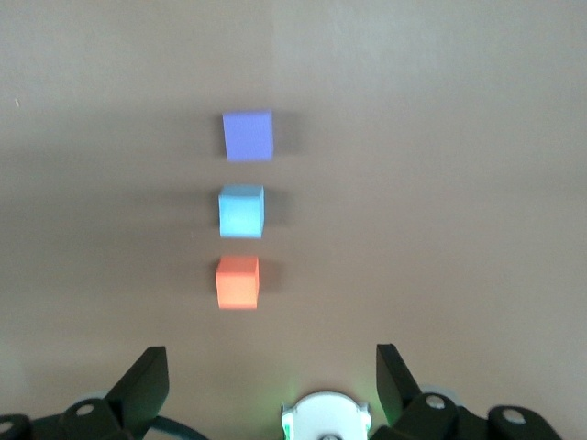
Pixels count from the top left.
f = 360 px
**Give me the range from the camera to point (372, 158).**
54.2 cm

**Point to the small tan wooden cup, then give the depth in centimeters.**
no small tan wooden cup in view

**Which is the closer of the two, the purple block or point (238, 412)?**
the purple block

**How far off is the orange block from whoever took this picture?**
55.8 cm

**Please report the distance between the lens and point (534, 273).**
61.8 cm

